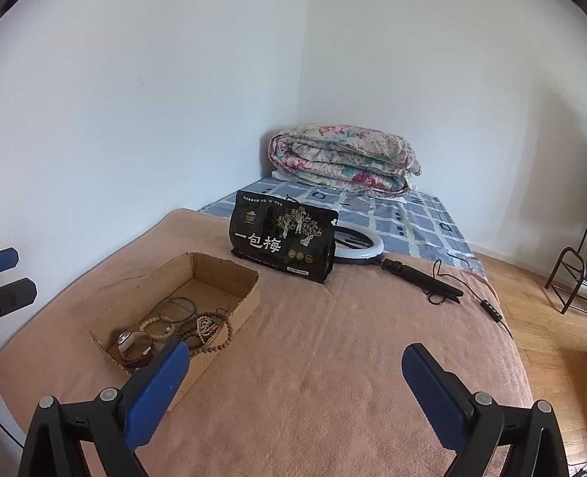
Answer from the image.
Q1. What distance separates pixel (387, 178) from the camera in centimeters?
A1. 118 centimeters

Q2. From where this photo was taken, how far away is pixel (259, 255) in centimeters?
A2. 57 centimeters

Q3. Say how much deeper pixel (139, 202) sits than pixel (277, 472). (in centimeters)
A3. 43 centimeters

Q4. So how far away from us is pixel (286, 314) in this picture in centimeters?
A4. 44 centimeters

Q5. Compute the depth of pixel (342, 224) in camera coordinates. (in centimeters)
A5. 82 centimeters

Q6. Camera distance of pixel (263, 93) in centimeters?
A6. 114 centimeters

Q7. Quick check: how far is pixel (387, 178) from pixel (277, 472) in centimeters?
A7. 123 centimeters

